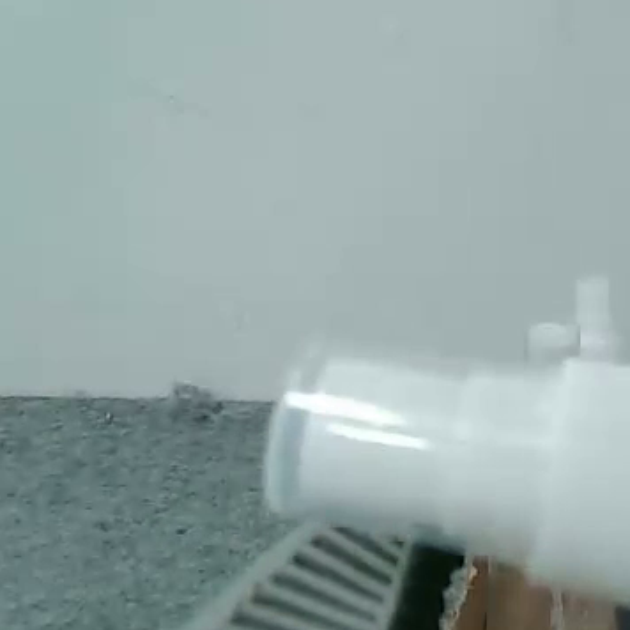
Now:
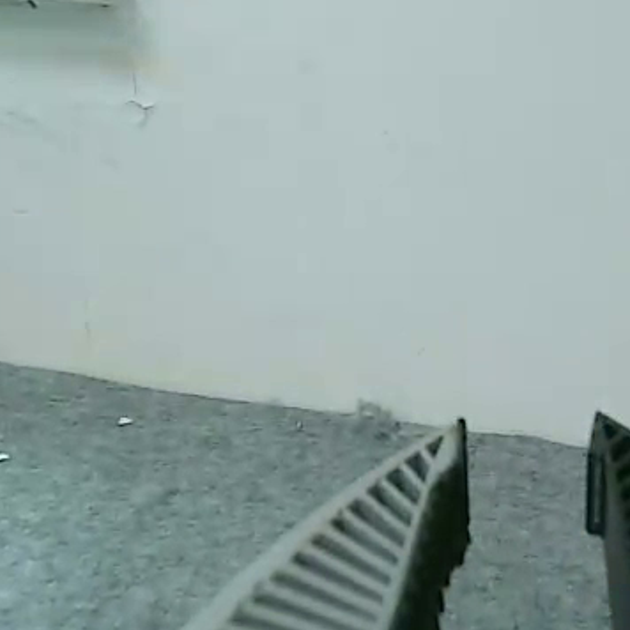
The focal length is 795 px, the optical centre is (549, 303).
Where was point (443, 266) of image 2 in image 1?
[250, 236]
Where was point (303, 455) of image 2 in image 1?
[115, 448]
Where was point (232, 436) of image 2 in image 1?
[32, 436]
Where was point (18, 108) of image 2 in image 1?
out of view
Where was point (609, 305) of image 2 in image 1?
[429, 263]
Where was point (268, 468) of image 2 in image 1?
[75, 466]
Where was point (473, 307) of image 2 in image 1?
[287, 276]
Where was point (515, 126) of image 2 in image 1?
[312, 85]
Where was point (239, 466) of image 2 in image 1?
[41, 468]
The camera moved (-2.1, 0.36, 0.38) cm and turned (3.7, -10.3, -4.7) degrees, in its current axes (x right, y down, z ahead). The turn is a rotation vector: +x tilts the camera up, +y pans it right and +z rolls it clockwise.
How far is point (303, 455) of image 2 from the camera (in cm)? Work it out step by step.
Match in image 1: (115, 448)
Lens distortion: small
Without the rotation = (115, 448) rotated by (-3.7, 10.3, 4.7) degrees = (270, 460)
Parallax in x = 270 - 303 = -33 px
Pixels from centre = 270 - 549 = -279 px
Depth = (focal length * move right - pixels from centre * move ahead) / parallax = (795 * (-2.1) - (-279) * 0.38) / (-33) = (-1669.5 - (-106.02)) / (-33) = -1563.48 / (-33) = 47.4 cm
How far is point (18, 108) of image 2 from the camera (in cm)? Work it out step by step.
Match in image 1: out of view, so can't triangulate
Estimated depth ~ 51.4 cm
